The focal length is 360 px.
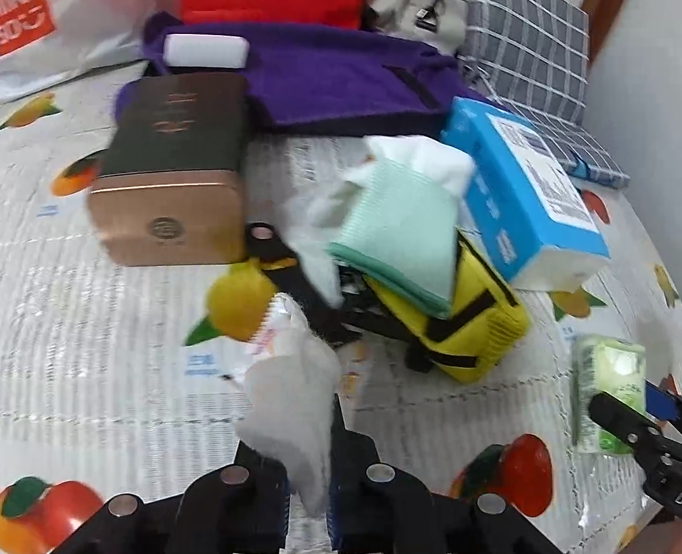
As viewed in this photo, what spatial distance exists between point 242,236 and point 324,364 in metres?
0.097

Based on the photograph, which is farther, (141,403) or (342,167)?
(342,167)

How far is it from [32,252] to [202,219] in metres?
0.134

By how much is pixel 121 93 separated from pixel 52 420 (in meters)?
0.235

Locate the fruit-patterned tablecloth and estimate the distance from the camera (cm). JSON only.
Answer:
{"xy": [16, 350], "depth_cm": 13.8}

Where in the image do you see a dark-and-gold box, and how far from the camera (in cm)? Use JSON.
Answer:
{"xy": [169, 187], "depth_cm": 14.6}

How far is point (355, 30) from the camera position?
1.254 ft

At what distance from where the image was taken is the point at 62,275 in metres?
0.171

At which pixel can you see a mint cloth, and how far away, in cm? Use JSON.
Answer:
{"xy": [398, 233], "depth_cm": 17.6}

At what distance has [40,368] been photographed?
0.137 metres

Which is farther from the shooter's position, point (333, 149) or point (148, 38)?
point (148, 38)

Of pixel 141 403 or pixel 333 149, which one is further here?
pixel 333 149

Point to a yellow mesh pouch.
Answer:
(461, 322)

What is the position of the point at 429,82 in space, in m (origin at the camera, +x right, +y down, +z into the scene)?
(0.111, -0.235, 0.379)

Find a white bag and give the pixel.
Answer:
[22,17]

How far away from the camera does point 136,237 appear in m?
0.166

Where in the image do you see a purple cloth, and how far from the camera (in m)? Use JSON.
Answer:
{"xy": [326, 64], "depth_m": 0.369}

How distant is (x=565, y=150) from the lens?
36.3 cm

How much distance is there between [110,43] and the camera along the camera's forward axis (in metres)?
0.275

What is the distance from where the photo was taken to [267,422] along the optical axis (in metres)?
0.089

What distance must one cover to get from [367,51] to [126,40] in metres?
0.293

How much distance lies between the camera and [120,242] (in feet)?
0.545

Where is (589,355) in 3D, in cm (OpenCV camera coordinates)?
(16.1, 4.4, 18.5)
